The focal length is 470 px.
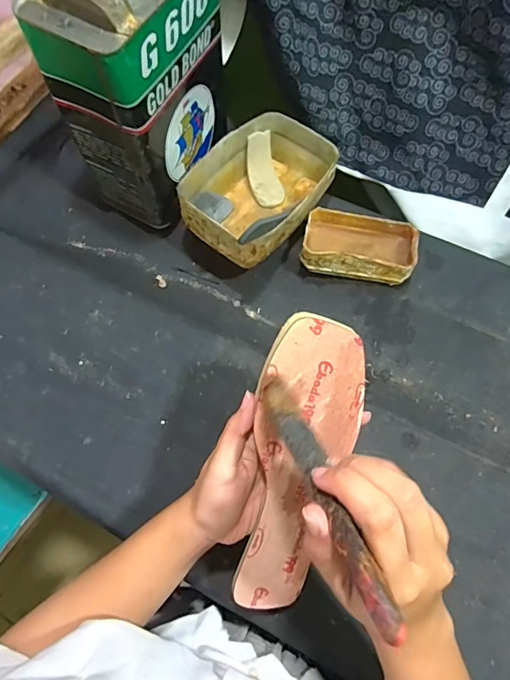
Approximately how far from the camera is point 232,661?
1.268 ft

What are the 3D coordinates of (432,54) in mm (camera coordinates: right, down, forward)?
(209, -336, 548)

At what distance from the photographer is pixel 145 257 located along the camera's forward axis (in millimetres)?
604

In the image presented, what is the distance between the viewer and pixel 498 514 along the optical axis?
0.44m

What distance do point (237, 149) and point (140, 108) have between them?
0.554 feet

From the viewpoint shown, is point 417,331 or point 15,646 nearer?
point 15,646

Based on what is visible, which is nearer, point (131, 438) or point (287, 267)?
point (131, 438)

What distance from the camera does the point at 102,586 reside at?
1.106 ft

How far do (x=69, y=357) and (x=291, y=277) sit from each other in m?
0.27

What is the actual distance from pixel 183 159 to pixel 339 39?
0.861ft

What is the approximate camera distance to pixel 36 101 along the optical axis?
65.6 centimetres

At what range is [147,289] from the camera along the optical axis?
1.838 feet

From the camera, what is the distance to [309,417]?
0.32 m

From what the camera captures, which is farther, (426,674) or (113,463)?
(113,463)

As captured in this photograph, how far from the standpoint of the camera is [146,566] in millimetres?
335

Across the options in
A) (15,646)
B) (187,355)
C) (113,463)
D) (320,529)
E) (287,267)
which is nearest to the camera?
(320,529)

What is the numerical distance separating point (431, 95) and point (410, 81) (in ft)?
0.10

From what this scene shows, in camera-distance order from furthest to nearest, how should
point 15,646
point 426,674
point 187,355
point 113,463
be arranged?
point 187,355 > point 113,463 > point 15,646 > point 426,674

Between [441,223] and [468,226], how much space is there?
0.04 m

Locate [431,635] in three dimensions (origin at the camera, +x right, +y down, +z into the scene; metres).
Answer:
(0.098, 0.165, 0.261)

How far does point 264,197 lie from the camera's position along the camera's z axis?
57.6 cm

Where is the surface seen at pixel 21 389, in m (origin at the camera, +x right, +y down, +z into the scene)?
(-0.243, 0.052, 0.485)

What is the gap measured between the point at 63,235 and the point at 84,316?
0.481ft
